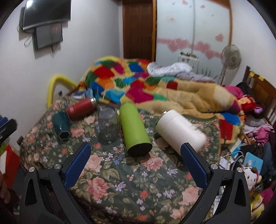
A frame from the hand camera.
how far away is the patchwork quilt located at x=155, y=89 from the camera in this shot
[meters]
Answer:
0.712 meters
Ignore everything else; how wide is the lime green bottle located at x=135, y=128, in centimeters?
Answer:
6.1 centimeters
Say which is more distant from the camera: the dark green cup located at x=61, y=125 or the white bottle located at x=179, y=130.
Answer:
the dark green cup
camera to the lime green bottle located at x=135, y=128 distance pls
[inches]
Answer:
11.0 inches
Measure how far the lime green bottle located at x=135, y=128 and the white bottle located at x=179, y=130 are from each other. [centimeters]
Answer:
11.4 centimeters
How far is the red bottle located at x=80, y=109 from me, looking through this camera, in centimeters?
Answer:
37.8 centimeters
